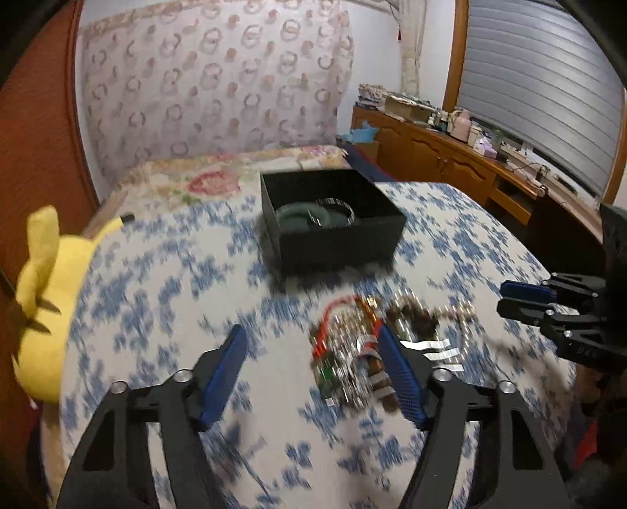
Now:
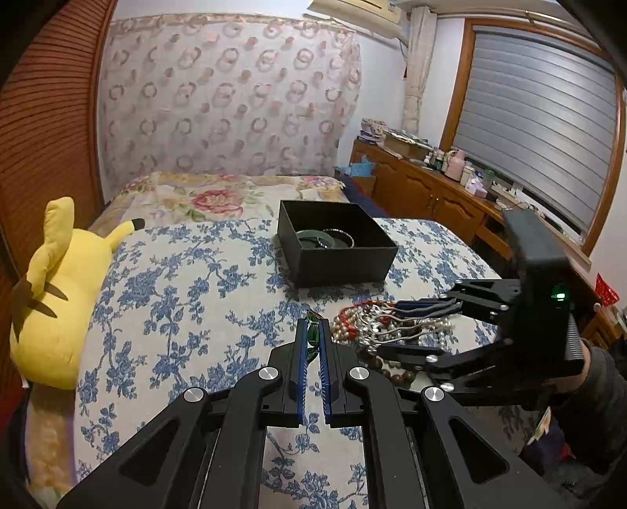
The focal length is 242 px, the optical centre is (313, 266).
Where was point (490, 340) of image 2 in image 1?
[519, 325]
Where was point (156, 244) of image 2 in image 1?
[130, 243]
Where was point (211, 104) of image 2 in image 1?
[199, 87]
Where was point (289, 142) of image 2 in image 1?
[286, 115]
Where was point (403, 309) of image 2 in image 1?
moved
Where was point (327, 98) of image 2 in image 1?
[320, 66]
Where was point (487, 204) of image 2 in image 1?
[498, 164]
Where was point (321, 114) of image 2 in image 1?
[316, 83]
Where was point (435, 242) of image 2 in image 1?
[449, 208]
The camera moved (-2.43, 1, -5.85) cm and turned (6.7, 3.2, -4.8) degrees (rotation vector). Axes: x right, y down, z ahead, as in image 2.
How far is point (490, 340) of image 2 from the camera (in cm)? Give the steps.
Match in image 1: (519, 325)
Lens distortion: too large to triangulate
Depth ≈ 26.4 cm
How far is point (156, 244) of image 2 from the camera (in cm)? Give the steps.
Match in image 1: (130, 243)
Lens distortion: too large to triangulate
Depth ≈ 30.1 cm
